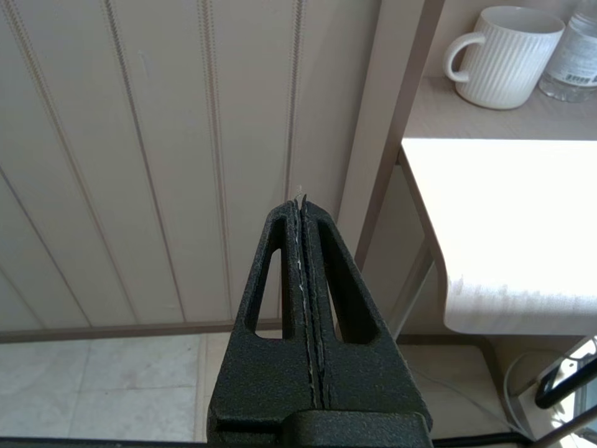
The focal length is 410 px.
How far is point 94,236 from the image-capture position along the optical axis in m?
0.784

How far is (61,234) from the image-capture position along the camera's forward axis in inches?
30.36

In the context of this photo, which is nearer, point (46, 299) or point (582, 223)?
point (582, 223)

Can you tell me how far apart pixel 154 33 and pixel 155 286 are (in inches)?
22.67

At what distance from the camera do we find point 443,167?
1.493ft

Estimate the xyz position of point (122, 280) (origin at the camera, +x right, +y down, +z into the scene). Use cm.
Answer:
(-40.1, 12.9, 89.4)

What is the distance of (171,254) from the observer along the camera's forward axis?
849mm

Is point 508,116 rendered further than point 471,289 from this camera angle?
Yes

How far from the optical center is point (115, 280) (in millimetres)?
894

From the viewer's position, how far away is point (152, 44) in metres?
0.545

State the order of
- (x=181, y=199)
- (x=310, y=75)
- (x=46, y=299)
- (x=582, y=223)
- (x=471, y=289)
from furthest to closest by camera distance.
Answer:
1. (x=46, y=299)
2. (x=181, y=199)
3. (x=310, y=75)
4. (x=582, y=223)
5. (x=471, y=289)

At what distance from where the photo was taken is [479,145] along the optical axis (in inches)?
19.26

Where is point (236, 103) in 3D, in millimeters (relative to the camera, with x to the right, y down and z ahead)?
(-96, -185, 621)

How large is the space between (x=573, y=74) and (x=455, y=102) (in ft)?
0.494

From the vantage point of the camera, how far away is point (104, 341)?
103.3 cm

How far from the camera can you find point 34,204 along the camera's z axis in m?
0.711

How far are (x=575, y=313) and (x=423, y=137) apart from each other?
0.237 m

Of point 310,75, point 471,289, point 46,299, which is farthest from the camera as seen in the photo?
point 46,299

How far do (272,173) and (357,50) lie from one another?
248 millimetres

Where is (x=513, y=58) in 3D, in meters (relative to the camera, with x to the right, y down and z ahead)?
(0.256, -0.197, 0.507)

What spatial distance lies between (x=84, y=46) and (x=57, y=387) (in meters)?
0.830

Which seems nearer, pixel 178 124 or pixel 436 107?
pixel 436 107

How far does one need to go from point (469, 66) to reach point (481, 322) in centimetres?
32.6
